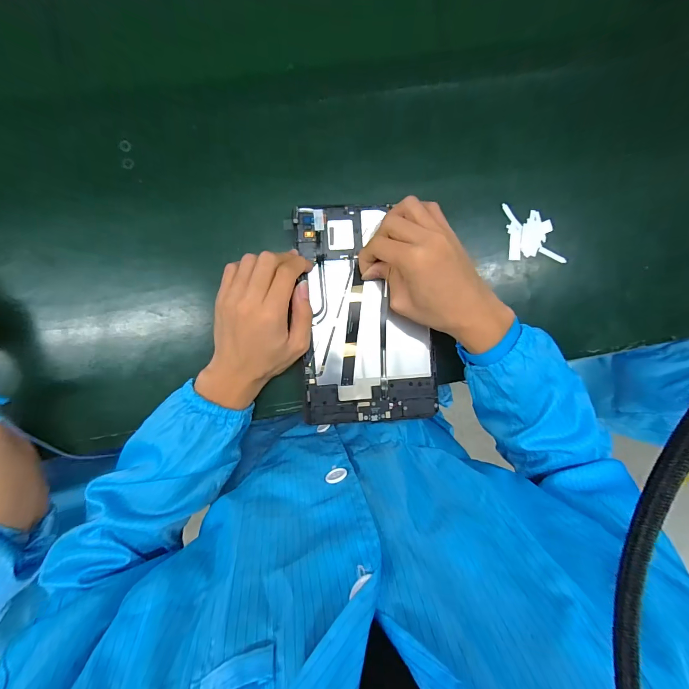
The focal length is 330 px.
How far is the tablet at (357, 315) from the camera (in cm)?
37.4
